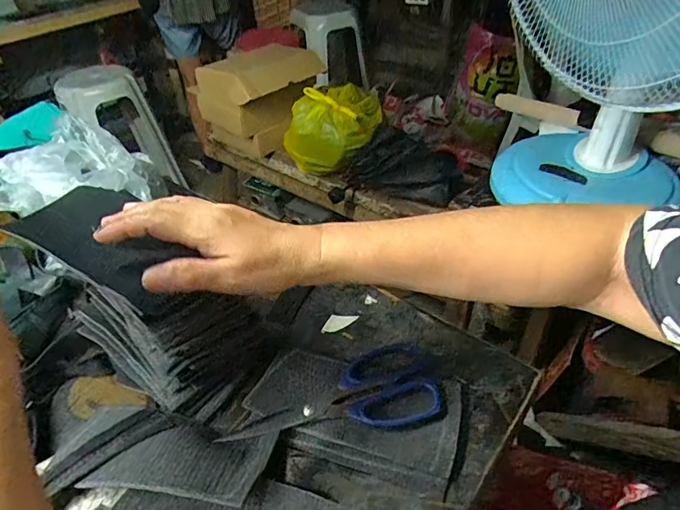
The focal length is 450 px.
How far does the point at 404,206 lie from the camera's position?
3.586ft

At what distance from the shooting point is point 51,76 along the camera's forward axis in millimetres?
2045

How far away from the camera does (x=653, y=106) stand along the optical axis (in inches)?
20.87

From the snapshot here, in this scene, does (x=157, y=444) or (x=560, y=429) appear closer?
(x=157, y=444)

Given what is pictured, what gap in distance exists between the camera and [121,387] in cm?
43.2

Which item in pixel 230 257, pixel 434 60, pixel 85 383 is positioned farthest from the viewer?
pixel 434 60

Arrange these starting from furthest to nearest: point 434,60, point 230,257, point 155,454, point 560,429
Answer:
1. point 434,60
2. point 560,429
3. point 155,454
4. point 230,257

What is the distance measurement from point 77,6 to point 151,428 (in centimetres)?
252.0

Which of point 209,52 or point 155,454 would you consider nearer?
point 155,454

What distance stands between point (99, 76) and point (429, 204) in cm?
145.3

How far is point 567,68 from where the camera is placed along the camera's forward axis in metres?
0.634

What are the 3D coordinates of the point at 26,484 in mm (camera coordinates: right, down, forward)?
(-136, 99, 195)

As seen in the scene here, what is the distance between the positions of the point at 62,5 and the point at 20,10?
34.0 centimetres

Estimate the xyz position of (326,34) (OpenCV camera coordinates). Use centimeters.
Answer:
(-7.2, -119.9, 244.2)

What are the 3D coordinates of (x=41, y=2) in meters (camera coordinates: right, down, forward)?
(-1.447, -1.223, 2.183)

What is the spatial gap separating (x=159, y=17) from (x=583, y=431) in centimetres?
222.7

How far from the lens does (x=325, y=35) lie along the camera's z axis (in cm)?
245.5

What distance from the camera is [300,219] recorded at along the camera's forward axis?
1377 millimetres

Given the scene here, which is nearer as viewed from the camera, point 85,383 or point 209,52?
point 85,383

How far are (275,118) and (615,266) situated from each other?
42.76 inches

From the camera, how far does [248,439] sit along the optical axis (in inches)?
14.45

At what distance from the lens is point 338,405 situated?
0.387 metres

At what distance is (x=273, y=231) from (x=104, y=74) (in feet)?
5.882
